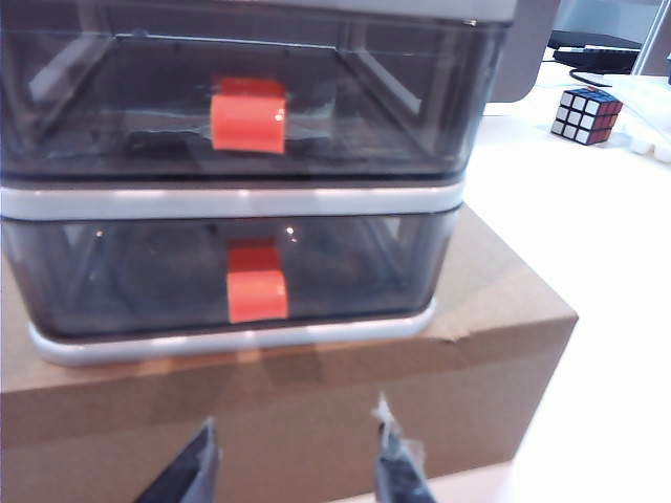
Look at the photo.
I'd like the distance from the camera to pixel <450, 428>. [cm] 20.0 cm.
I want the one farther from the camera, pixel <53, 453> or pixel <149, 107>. Pixel <53, 453>.
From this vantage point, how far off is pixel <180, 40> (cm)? 10.8 cm.
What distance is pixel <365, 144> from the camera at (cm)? 13.1 cm.
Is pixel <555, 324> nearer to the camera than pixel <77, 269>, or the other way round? Pixel <77, 269>.
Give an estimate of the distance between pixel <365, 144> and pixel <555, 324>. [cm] 11.0 cm.
